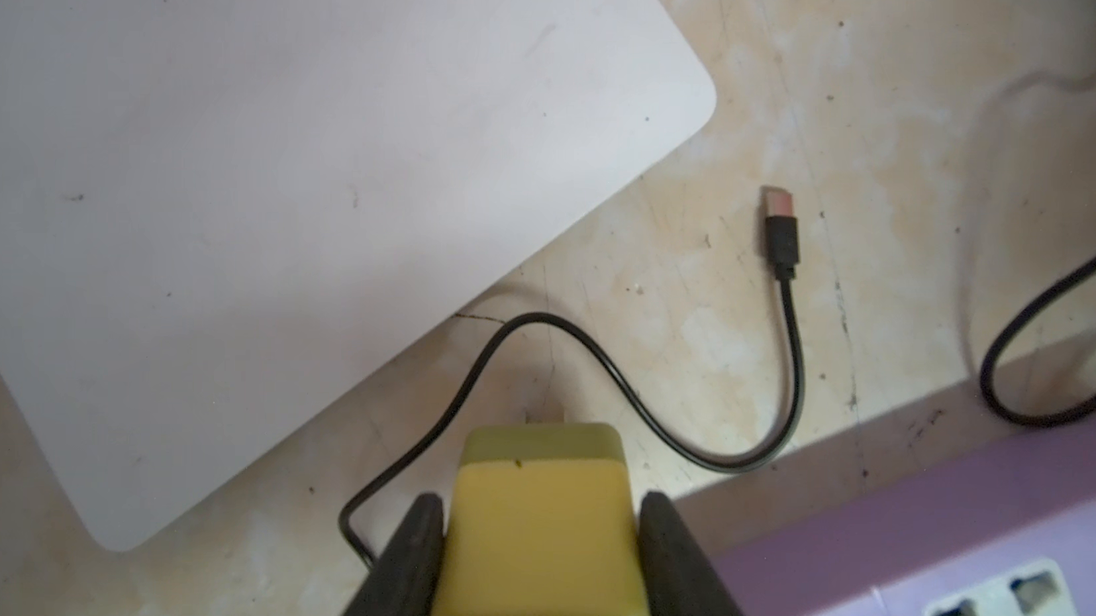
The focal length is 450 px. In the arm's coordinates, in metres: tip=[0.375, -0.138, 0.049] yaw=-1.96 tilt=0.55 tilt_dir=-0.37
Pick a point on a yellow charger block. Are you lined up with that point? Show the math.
Yellow charger block: at (538, 591)
Where the gripper would land: (536, 518)
Gap right in the picture ≈ 0.000 m
Gap up in the picture ≈ -0.006 m
Picture right, in the arm's axes = (cos(yaw), sin(yaw)) = (cos(-1.96), sin(-1.96)) = (-0.379, -0.925)
Picture up, in the arm's axes = (-sin(yaw), cos(yaw)) = (0.925, -0.379)
Move = gap right * picture right + gap up * picture up = 0.000 * (-0.379, -0.925) + (-0.006) * (0.925, -0.379) = (-0.006, 0.002) m
Goal = tip + move = (0.375, -0.138) + (-0.006, 0.002) = (0.369, -0.136) m
Length of the move = sqrt((-0.006)^2 + 0.002^2) = 0.006 m
Lined up (within 0.02 m)? 0.006 < 0.02, so yes
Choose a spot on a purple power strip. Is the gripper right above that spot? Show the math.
Purple power strip: at (1063, 495)
Where the gripper would land: (536, 518)
Gap right in the picture ≈ 0.128 m
Gap up in the picture ≈ -0.001 m
Picture right, in the arm's axes = (cos(yaw), sin(yaw)) = (cos(-1.96), sin(-1.96)) = (-0.379, -0.925)
Picture up, in the arm's axes = (-sin(yaw), cos(yaw)) = (0.925, -0.379)
Move = gap right * picture right + gap up * picture up = 0.128 * (-0.379, -0.925) + (-0.001) * (0.925, -0.379) = (-0.049, -0.118) m
Goal = tip + move = (0.375, -0.138) + (-0.049, -0.118) = (0.326, -0.256) m
Length of the move = sqrt((-0.049)^2 + (-0.118)^2) = 0.128 m
Lined up (within 0.02 m)? 0.128 >= 0.02, so no
